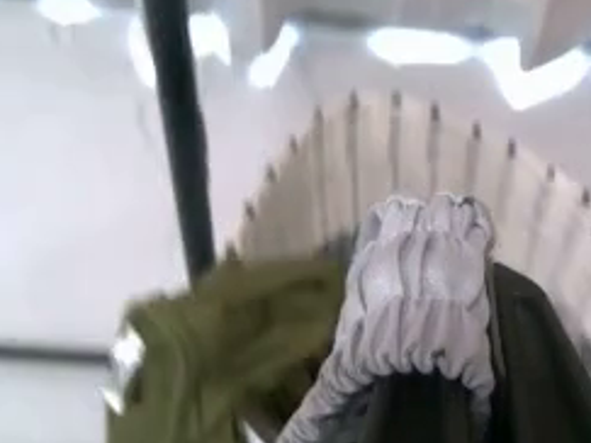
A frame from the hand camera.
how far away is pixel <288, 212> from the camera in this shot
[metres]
0.655 m
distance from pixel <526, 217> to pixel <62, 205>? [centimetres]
73.2 cm
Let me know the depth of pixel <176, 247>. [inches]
44.6 in
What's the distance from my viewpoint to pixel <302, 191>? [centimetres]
66.7 cm
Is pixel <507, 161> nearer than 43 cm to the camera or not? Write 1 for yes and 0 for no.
0
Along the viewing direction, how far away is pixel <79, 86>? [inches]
51.8 in
